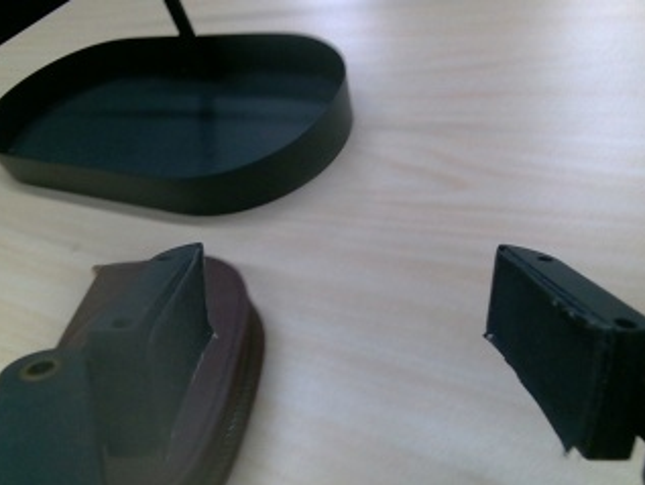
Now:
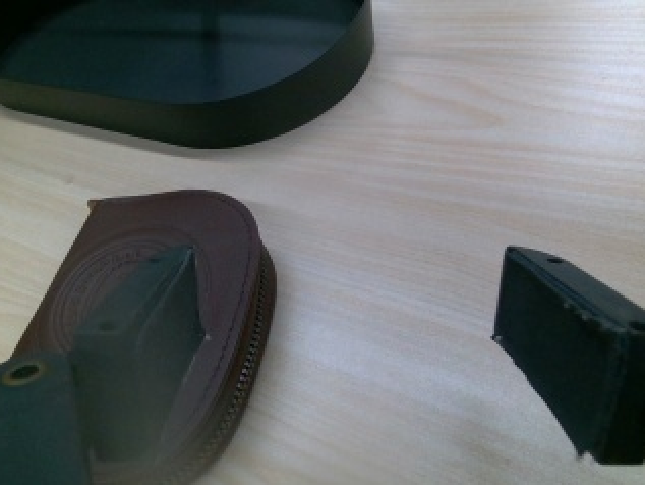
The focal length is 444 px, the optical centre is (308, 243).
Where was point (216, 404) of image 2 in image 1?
[208, 452]
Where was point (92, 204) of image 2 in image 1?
[97, 269]
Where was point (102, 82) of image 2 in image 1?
[109, 158]
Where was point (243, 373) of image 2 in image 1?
[233, 423]
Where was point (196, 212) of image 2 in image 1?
hidden
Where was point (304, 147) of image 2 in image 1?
[291, 213]
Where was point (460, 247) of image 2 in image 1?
[433, 300]
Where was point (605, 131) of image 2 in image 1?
[558, 192]
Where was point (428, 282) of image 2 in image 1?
[404, 333]
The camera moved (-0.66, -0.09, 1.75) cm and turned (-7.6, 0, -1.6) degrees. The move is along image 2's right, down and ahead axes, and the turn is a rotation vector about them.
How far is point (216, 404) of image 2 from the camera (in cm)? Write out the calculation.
Match in image 1: (208, 452)
Lens distortion: small
With the camera's turn undone = (208, 452) rotated by (7.6, 0, 1.6) degrees = (208, 381)
Shift in y = 381 − 404 = -23 px
Pixels from centre = 381 − 243 = 138 px
Depth = (focal length × move down − pixels from centre × move ahead) / shift = (444 × (-0.09) − 138 × 1.75) / (-23) = (-39.96 − 241.5) / (-23) = -281.46 / (-23) = 12.2 cm
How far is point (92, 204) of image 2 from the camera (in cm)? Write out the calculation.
Match in image 1: (97, 269)
Lens distortion: small
With the camera's turn undone = (97, 269) rotated by (7.6, 0, 1.6) degrees = (97, 204)
Shift in x = 97 − 92 = 5 px, too small to triangulate
Depth by eye ≈ 19.1 cm
